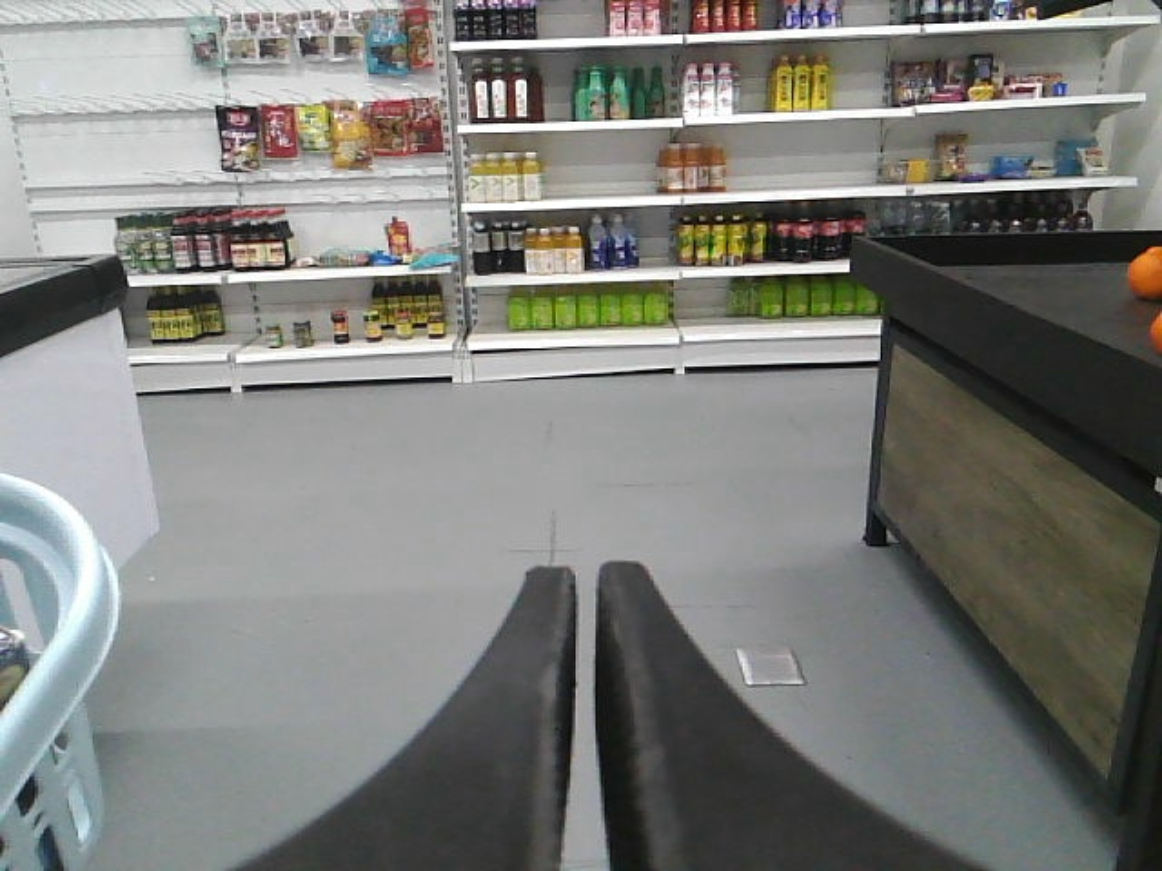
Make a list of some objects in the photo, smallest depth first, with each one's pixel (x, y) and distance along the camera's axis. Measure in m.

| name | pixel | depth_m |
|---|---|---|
| orange fruit | [1144, 276] | 1.590 |
| yellow bottle | [801, 69] | 3.546 |
| yellow bottle | [821, 91] | 3.561 |
| yellow bottle | [781, 78] | 3.561 |
| white shelf | [1108, 104] | 3.624 |
| white shelf | [641, 274] | 3.669 |
| white shelf | [718, 342] | 3.676 |
| snack bag | [238, 127] | 3.713 |
| snack bag | [313, 122] | 3.726 |
| white shelf | [480, 340] | 3.746 |

